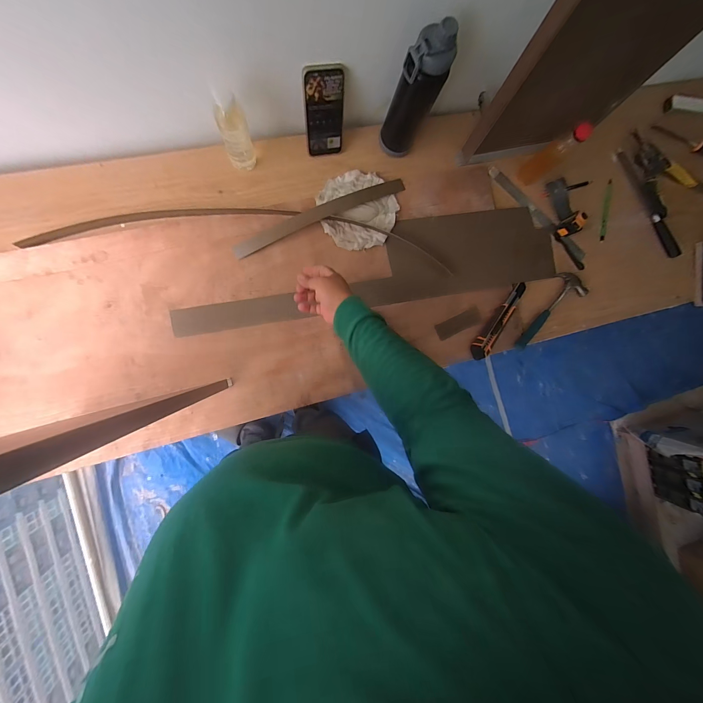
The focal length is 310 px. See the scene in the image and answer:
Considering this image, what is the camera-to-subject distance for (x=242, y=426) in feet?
3.893

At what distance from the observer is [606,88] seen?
2.094ft

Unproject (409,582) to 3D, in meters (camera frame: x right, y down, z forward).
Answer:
(0.031, 0.122, 0.165)

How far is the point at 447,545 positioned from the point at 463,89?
2.896ft

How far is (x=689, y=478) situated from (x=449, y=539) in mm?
1620

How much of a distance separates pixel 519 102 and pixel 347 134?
404mm

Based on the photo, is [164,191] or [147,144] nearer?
[164,191]

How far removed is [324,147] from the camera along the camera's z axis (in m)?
0.696

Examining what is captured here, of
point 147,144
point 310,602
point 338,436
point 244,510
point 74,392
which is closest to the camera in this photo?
point 310,602

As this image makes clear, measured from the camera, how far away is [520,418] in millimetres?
1413

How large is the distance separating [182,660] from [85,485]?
4.427ft

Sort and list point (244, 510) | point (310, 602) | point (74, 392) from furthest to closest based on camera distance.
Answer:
1. point (74, 392)
2. point (244, 510)
3. point (310, 602)

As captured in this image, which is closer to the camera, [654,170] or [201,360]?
[201,360]

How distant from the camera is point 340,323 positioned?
0.510 metres

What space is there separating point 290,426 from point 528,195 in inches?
41.93

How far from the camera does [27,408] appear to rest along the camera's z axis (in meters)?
0.621

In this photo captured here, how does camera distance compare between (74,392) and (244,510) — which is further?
(74,392)

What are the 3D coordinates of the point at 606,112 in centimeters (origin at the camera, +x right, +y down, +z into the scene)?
(55.4, -51.9, 67.7)

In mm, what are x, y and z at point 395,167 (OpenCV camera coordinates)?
(104, -436, 741)

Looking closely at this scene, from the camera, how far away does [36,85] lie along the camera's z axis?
66.6 cm

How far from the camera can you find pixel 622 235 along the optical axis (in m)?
0.858

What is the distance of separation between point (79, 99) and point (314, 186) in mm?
561

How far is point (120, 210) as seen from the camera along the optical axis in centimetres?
65.0
